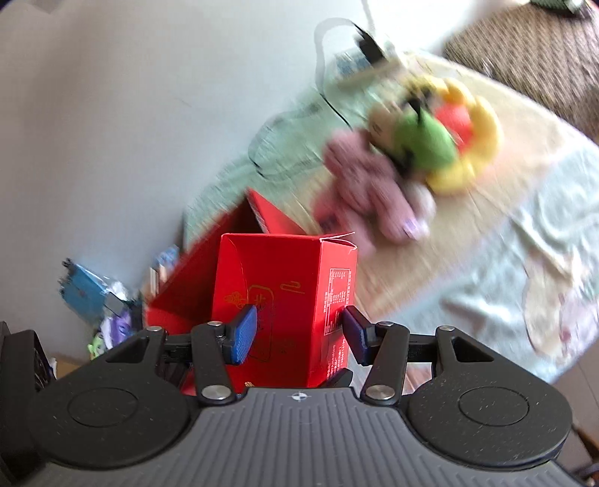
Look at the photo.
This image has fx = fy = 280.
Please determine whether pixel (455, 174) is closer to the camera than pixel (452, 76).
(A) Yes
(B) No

(A)

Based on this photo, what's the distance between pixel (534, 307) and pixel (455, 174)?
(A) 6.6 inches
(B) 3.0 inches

(A)

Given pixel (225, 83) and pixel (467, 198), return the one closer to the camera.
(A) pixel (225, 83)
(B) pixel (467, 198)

(B)

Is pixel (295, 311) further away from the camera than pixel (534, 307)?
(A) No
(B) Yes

(A)

